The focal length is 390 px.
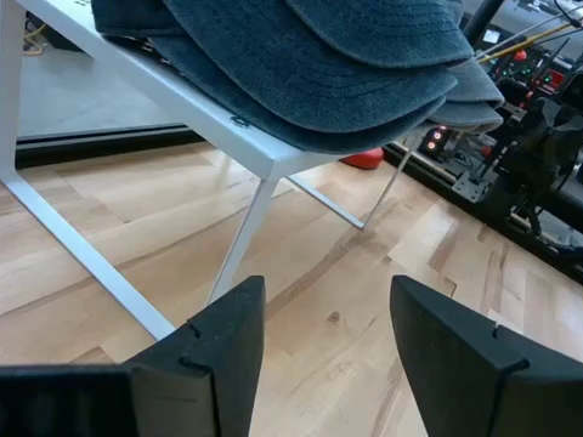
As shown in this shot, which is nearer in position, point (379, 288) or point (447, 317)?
point (447, 317)

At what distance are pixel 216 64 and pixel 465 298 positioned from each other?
39.9 cm

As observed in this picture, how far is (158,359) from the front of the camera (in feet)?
0.203

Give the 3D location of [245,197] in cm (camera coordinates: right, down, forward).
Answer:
(-5.4, -2.5, 47.1)

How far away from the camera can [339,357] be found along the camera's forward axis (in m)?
0.315

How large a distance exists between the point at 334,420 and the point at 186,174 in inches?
12.34

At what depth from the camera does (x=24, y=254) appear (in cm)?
28.5

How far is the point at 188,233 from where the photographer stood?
14.74 inches

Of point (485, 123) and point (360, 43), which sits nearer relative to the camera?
point (360, 43)

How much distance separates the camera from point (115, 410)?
0.036 m

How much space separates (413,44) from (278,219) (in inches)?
11.34

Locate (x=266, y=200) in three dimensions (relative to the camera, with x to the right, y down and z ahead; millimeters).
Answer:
(-13, -9, 205)

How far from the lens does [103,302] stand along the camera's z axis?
10.95 inches

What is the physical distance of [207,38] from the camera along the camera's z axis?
193 millimetres

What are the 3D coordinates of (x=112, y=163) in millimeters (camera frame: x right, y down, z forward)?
(-193, -60, 424)

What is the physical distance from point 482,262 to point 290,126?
47.0 cm

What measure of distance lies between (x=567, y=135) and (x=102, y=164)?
55.4 cm

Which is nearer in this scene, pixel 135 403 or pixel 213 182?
pixel 135 403

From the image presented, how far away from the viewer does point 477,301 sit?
1.541 ft

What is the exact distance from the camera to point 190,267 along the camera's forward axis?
338mm

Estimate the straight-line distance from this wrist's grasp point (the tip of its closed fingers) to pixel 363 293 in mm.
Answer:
302

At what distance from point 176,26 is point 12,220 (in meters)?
0.218

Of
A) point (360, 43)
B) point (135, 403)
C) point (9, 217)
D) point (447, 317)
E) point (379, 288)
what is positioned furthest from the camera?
point (379, 288)

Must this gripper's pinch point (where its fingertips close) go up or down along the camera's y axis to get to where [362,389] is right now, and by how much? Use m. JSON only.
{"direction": "down", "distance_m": 0.110}

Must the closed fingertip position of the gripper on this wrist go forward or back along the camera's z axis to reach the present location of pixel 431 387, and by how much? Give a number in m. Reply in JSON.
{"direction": "back", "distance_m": 0.029}

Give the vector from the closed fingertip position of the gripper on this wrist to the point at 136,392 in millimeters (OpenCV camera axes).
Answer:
(-26, -3, -71)

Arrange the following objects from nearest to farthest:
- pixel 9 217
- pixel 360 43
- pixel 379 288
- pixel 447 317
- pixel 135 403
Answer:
pixel 135 403 → pixel 447 317 → pixel 360 43 → pixel 9 217 → pixel 379 288
